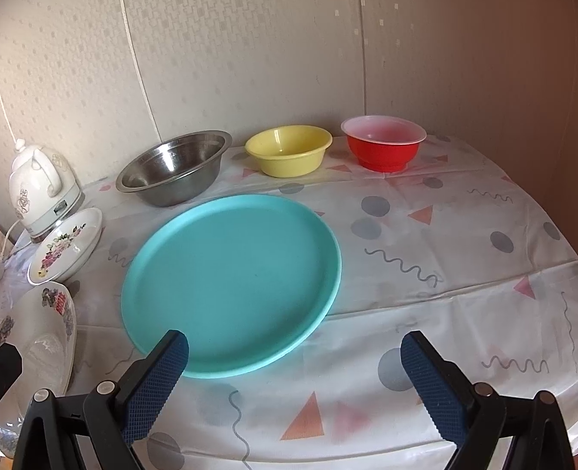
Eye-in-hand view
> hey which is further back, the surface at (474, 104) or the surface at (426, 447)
The surface at (474, 104) is deeper.
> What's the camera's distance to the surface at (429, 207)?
Roughly 261 mm.
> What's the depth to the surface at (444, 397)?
Depth: 61 mm.
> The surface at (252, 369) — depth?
Depth: 152 mm.
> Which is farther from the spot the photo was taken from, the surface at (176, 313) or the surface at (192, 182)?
That's the surface at (192, 182).
